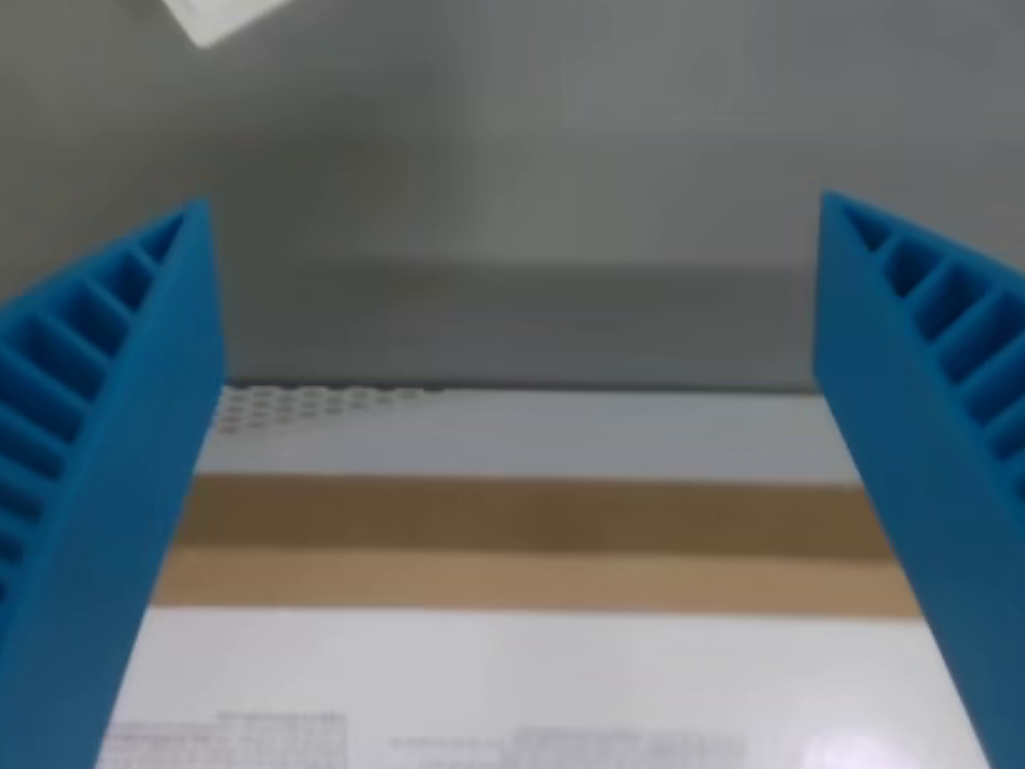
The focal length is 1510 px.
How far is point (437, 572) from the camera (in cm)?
29.1
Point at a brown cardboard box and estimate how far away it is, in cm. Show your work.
Location: (261, 542)
Endpoints: (536, 608), (538, 482)
Span in pixels = sqrt((538 - 536)^2 + (608 - 482)^2) = 126 px
True span: about 2.6 cm
Distance = focal length * true span / span in pixels = 1510 * 2.6 / 126 = 31.2 cm
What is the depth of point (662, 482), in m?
0.31
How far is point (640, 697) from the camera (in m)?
0.30
